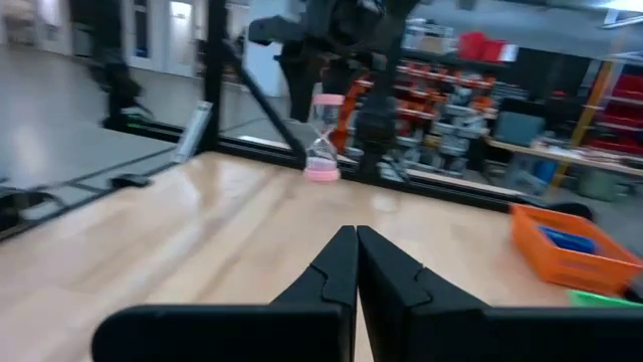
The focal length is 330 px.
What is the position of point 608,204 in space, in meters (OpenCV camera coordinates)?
(2.578, 0.199, 2.931)

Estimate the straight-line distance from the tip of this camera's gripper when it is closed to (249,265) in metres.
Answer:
0.29

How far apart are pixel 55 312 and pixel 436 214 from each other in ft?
1.78

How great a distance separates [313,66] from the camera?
14.01 inches

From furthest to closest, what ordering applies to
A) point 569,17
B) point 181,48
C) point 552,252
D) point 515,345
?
1. point 181,48
2. point 569,17
3. point 552,252
4. point 515,345

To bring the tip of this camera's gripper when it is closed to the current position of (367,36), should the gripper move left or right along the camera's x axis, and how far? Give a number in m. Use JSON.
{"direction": "right", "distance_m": 0.035}

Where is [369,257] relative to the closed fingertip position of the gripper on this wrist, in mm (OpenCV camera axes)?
(1, 1, -26)

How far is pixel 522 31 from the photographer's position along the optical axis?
3469 mm

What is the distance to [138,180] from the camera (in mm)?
525

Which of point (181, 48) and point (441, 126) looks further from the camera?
point (181, 48)

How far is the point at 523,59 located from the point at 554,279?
3.60 metres

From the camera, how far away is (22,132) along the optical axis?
7.980 ft

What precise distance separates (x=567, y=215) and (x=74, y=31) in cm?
532.1

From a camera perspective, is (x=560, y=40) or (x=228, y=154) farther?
(x=560, y=40)

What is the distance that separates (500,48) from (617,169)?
2.991 feet

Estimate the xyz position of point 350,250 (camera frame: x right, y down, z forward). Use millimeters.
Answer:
(7, 18, 84)

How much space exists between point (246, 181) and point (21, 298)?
0.36 meters

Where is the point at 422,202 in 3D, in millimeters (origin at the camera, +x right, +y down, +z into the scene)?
(194, 39, 641)

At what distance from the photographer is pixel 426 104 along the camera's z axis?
2192 mm

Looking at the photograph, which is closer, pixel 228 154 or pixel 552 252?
pixel 552 252

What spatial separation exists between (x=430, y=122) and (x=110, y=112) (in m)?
1.89

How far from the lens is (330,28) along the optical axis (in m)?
0.35

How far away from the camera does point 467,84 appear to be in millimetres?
2022

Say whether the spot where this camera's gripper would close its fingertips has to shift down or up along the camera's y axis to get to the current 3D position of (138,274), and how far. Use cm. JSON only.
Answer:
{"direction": "down", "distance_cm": 7.6}

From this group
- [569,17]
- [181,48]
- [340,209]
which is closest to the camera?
[340,209]

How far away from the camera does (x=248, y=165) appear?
0.70 m

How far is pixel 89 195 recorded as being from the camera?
0.47 meters
